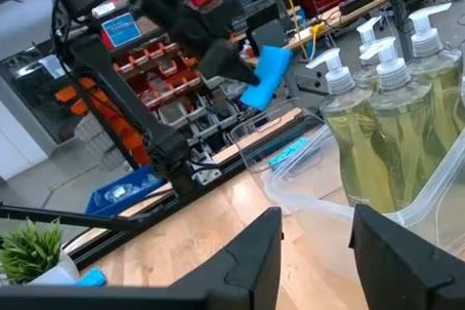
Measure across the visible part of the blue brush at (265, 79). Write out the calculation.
Real size ≈ 10.3 cm
Opposite edges: (253, 107), (279, 49)
Apparent size = √((279 - 253)² + (107 - 49)²) = 64 px
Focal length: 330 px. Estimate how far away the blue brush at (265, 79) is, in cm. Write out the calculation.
Distance = focal length · real size / apparent size = 330 · 10.3 / 64 = 53.1 cm
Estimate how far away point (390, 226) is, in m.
0.087
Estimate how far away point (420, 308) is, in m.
0.062
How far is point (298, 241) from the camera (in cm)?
50.0
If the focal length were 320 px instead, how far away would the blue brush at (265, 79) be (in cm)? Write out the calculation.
Distance = focal length · real size / apparent size = 320 · 10.3 / 64 = 51.5 cm
